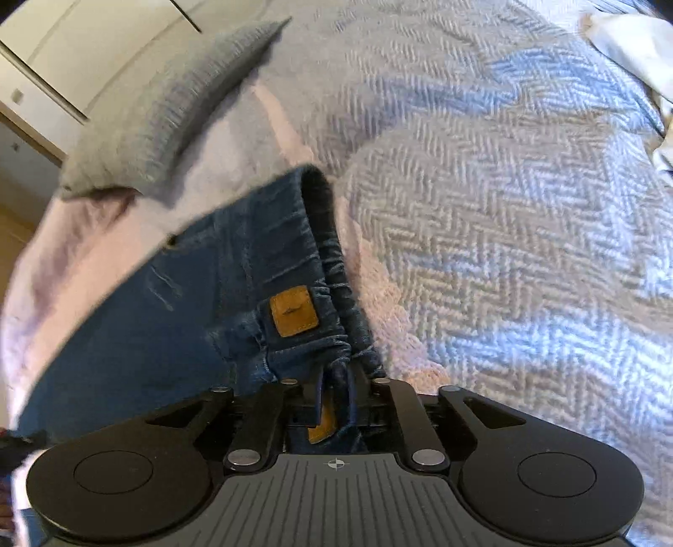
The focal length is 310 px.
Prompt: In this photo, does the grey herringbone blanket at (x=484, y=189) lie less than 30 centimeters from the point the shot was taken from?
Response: yes

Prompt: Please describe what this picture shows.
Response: A black gripper is positioned over a dark blue denim garment with a brown patch, which lies on pale bedding beside a grey cushion and a zigzag-patterned blanket.

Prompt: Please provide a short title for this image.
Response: Gripper Above Denim on a Bed

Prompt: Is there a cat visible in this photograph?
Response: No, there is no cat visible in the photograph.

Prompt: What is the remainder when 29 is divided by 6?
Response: The remainder is 5.

